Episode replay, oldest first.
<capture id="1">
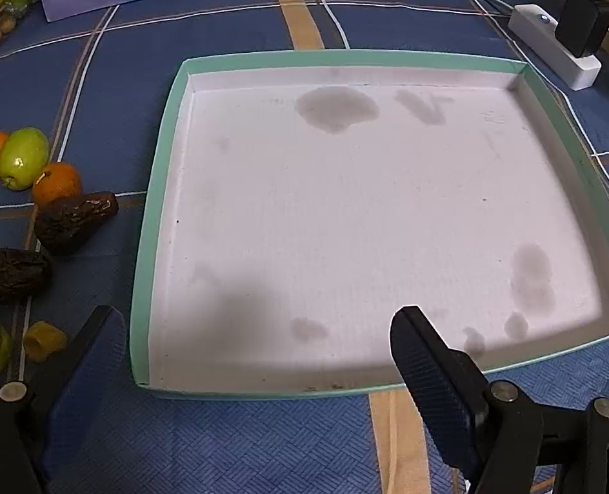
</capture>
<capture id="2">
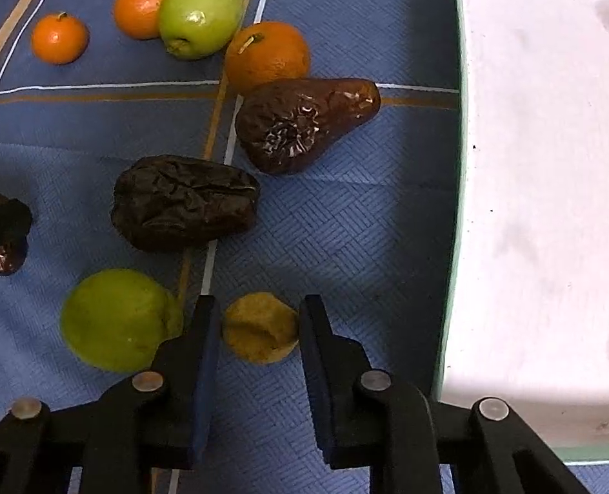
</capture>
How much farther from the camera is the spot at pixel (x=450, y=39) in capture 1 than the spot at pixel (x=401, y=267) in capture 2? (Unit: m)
0.192 m.

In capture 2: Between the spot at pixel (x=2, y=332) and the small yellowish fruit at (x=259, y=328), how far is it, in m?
0.145 m.

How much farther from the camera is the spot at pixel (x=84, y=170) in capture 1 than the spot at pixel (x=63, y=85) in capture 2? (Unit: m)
0.058 m.

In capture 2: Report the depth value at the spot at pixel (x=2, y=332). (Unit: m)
0.158 m.

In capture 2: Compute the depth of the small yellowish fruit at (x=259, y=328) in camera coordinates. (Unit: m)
0.125 m.

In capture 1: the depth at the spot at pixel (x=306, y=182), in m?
0.241 m.

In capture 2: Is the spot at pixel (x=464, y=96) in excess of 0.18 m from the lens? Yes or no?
No.

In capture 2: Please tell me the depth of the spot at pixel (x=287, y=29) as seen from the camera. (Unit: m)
0.139 m.

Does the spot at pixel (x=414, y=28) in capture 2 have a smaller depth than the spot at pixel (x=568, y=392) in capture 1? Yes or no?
Yes.

